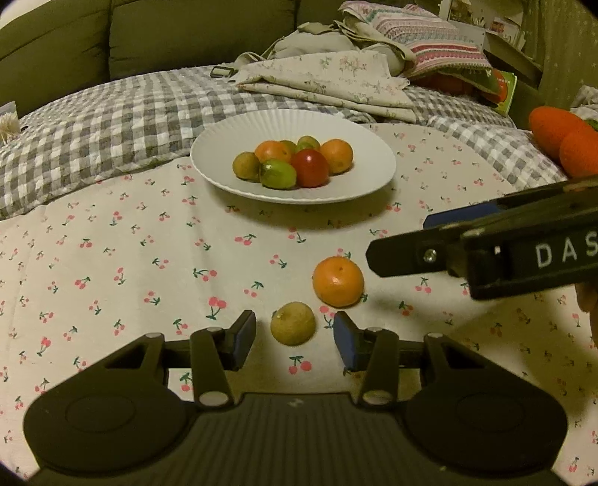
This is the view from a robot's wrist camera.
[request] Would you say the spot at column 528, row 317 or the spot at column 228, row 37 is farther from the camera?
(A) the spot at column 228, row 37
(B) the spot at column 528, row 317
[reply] A
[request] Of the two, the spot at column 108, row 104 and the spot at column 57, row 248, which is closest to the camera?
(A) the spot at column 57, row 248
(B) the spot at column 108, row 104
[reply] A
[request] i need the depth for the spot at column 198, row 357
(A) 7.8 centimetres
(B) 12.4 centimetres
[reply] A
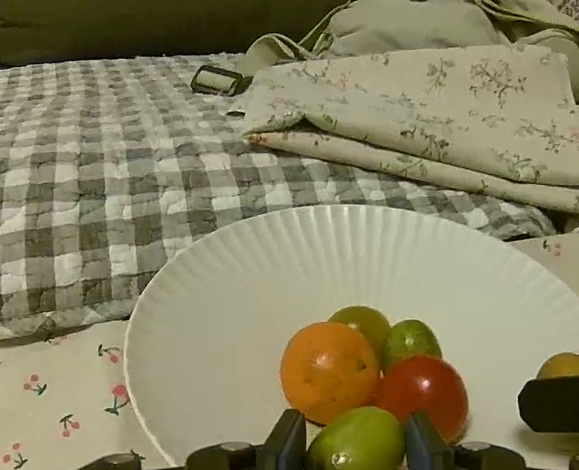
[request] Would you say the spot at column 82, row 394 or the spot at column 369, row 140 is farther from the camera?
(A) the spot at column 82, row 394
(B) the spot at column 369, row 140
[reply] B
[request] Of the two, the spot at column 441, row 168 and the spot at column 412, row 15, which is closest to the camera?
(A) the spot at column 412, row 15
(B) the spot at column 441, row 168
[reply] B
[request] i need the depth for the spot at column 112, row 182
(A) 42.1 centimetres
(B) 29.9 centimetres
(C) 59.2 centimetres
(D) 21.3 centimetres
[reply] B
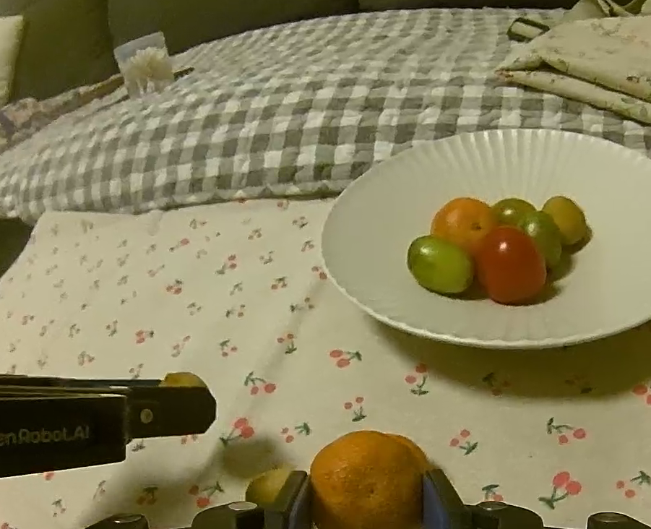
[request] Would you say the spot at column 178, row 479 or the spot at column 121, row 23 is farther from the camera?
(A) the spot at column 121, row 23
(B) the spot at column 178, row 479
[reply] A
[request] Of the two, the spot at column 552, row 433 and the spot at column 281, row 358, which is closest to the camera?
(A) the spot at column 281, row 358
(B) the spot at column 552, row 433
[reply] B
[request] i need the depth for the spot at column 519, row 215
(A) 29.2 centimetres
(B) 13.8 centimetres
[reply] A
